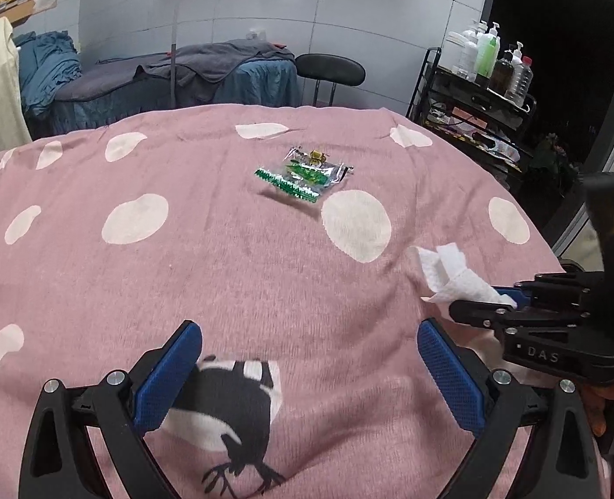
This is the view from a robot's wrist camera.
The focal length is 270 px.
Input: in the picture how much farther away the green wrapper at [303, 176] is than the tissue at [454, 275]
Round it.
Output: 7 cm
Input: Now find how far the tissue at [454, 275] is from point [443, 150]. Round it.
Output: 22 cm
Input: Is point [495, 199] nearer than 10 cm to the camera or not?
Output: No
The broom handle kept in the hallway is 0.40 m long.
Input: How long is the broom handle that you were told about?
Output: 0.40 m
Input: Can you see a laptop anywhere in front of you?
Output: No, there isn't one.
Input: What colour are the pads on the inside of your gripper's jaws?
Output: Blue
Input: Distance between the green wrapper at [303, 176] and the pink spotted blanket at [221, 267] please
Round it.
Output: 11 cm
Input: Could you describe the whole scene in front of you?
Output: A soft cloth with pale spots and a dark animal print is spread out in front of my gripper, with a shiny crumpled wrapper lying on it. On the right, another gripper holds a piece of white tissue. Behind are a bed or couch with dark covers, a black stool and a black shelf cart holding bottles.
